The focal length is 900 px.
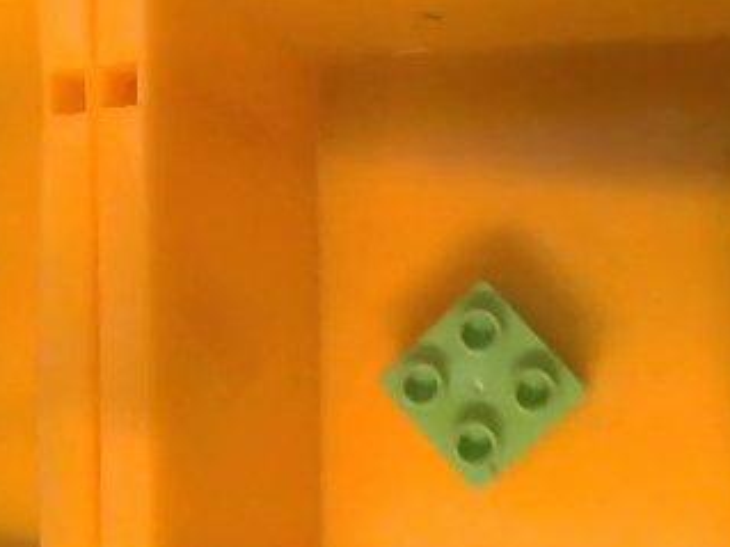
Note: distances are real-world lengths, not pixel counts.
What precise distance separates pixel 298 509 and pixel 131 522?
0.201 feet

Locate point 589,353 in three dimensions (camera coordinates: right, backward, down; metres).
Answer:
(0.050, -0.196, 0.018)

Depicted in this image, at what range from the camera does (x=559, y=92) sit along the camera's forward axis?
0.655 feet

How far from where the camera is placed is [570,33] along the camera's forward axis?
0.192m

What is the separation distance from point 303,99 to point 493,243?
53mm

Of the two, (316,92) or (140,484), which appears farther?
(316,92)

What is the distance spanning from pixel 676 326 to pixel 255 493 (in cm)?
9.6

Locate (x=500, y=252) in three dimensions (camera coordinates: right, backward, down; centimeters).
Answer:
(3.1, -20.2, -0.5)

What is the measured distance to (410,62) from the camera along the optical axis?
0.209 m

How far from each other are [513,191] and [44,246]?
0.102 m

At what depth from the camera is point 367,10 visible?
0.178 metres

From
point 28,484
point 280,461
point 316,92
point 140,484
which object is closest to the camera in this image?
point 140,484

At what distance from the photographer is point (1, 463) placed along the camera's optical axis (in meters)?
0.237

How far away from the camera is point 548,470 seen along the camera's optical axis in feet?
0.650

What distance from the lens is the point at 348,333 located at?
0.211 meters

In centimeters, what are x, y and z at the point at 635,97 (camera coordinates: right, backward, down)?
(5.9, -19.5, -3.9)

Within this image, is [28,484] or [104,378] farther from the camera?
[28,484]

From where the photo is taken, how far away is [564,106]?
0.199m

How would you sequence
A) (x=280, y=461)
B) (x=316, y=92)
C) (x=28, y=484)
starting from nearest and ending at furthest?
(x=280, y=461) → (x=316, y=92) → (x=28, y=484)

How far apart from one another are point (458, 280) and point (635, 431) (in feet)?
0.169

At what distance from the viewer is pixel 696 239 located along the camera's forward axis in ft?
0.627

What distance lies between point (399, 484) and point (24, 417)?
0.100m

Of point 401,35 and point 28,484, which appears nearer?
point 401,35
